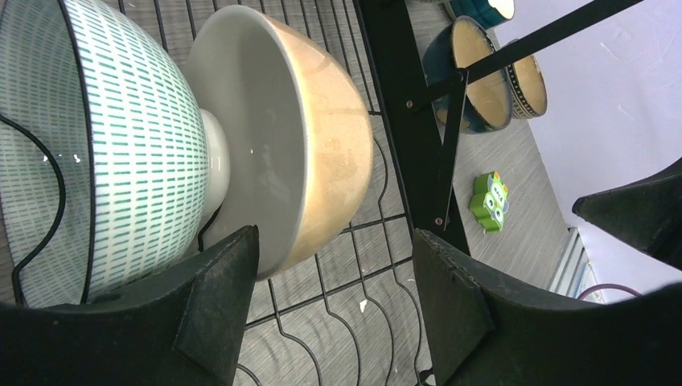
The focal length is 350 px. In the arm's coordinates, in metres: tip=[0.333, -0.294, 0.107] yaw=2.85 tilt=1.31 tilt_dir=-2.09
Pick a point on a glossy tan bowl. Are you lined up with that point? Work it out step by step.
Glossy tan bowl: at (252, 48)
Where the gripper would land if lowered straight down: (242, 262)
Error right in the image ≈ -0.049 m (measured parallel to the ground, though from here the point appears right of the landing spot)
Error up in the image ≈ 0.068 m
Image right, in the arm's axes = (cos(yaw), sin(yaw)) = (cos(2.85), sin(2.85)) = (-0.958, 0.287)
Image up, in the arm's axes = (-sin(yaw), cos(yaw)) = (-0.287, -0.958)
Move = error right · image right + error up · image up = -0.049 · (-0.958, 0.287) + 0.068 · (-0.287, -0.958) = (0.027, -0.079) m
Target = tip + move = (0.333, -0.294) + (0.027, -0.079) = (0.360, -0.373) m
Distance to move = √(0.027² + (-0.079)²) = 0.083 m
Lined up (within 0.02 m)? 0.083 ≥ 0.02, so no
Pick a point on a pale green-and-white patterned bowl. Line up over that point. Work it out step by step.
Pale green-and-white patterned bowl: at (96, 92)
Where the gripper would land if lowered straight down: (242, 262)
Error right in the image ≈ -0.093 m
Error up in the image ≈ 0.014 m
Image right, in the arm's axes = (cos(yaw), sin(yaw)) = (cos(2.85), sin(2.85)) = (-0.958, 0.287)
Image up, in the arm's axes = (-sin(yaw), cos(yaw)) = (-0.287, -0.958)
Move = error right · image right + error up · image up = -0.093 · (-0.958, 0.287) + 0.014 · (-0.287, -0.958) = (0.085, -0.040) m
Target = tip + move = (0.333, -0.294) + (0.085, -0.040) = (0.418, -0.334) m
Distance to move = √(0.085² + (-0.040)²) = 0.094 m
Lined up already (within 0.02 m)? 0.094 ≥ 0.02, so no
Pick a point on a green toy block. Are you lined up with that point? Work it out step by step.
Green toy block: at (489, 205)
Where the gripper would land if lowered straight down: (242, 262)
Error right in the image ≈ 0.294 m
Error up in the image ≈ 0.096 m
Image right, in the arm's axes = (cos(yaw), sin(yaw)) = (cos(2.85), sin(2.85)) = (-0.958, 0.287)
Image up, in the arm's axes = (-sin(yaw), cos(yaw)) = (-0.287, -0.958)
Move = error right · image right + error up · image up = 0.294 · (-0.958, 0.287) + 0.096 · (-0.287, -0.958) = (-0.309, -0.008) m
Target = tip + move = (0.333, -0.294) + (-0.309, -0.008) = (0.024, -0.302) m
Distance to move = √((-0.309)² + (-0.008)²) = 0.309 m
Lined up (within 0.02 m)? 0.309 ≥ 0.02, so no
